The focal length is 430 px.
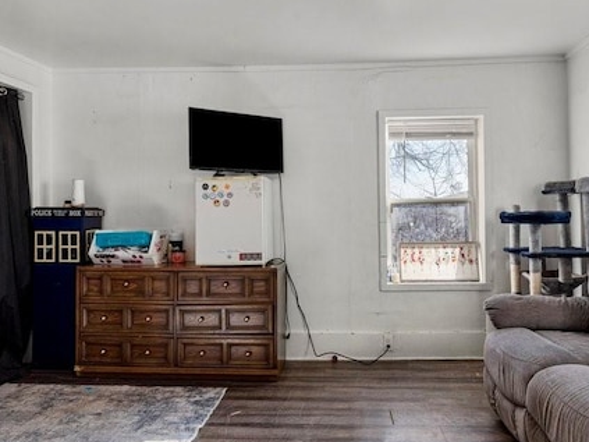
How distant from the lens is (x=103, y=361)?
10.7ft

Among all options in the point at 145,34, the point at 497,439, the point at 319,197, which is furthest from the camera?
the point at 319,197

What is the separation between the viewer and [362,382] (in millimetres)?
3028

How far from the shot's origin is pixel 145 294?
127 inches

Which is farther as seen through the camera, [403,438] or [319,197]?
[319,197]

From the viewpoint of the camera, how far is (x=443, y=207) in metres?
3.62

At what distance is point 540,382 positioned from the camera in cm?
177

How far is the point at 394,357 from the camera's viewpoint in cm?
346

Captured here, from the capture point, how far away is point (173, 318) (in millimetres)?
3196

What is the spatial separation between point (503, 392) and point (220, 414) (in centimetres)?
158

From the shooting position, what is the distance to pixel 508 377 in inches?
80.7

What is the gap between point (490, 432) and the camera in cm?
224

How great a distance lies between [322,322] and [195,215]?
52.7 inches

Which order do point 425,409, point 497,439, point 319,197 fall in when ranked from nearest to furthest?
point 497,439, point 425,409, point 319,197

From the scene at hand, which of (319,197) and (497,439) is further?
(319,197)

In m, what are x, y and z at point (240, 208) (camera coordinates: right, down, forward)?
(-0.39, -0.09, 3.17)

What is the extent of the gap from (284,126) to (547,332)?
242 cm

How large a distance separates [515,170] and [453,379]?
5.65 ft

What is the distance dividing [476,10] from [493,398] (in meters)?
2.28

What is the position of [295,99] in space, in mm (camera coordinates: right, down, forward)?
(20, -1013, 3585)

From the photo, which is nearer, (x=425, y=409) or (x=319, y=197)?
(x=425, y=409)

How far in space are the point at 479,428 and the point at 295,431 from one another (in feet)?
3.28

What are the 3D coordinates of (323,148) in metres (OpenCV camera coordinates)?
(0.25, -0.60, 3.56)
